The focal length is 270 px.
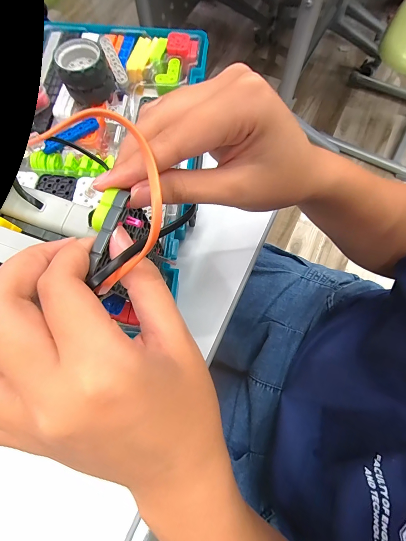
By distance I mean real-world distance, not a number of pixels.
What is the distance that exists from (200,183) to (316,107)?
4.341 feet

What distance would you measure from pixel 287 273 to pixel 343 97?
1.129m

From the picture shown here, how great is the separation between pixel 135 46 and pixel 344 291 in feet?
1.387

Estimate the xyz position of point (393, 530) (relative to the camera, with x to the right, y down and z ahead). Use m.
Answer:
(0.117, 0.159, 0.168)

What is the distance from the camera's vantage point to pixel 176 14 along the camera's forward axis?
39.35 inches

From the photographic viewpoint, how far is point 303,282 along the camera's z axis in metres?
0.424

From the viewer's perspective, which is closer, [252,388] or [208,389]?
[208,389]

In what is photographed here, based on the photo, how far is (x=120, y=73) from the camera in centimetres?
29.5

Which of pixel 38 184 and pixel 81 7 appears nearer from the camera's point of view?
pixel 38 184

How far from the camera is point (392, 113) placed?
1.112 m

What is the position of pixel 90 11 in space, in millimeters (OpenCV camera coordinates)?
(-564, -1297, 1373)

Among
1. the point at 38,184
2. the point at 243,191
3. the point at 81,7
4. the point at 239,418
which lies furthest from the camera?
the point at 81,7

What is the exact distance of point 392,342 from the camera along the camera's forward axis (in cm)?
22.7

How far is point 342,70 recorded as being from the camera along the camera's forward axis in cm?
121.4

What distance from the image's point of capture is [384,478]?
17.6cm

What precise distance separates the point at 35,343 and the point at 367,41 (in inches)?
62.53

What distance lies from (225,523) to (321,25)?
4.674ft

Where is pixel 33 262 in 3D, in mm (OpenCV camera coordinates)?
(-71, -3, 115)

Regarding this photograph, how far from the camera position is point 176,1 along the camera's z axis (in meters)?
0.989

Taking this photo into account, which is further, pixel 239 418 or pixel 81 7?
pixel 81 7

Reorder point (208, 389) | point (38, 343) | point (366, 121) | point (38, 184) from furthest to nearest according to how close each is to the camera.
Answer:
point (366, 121) → point (38, 184) → point (208, 389) → point (38, 343)

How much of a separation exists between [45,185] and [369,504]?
14.27 inches

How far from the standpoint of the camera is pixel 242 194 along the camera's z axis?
0.152 m
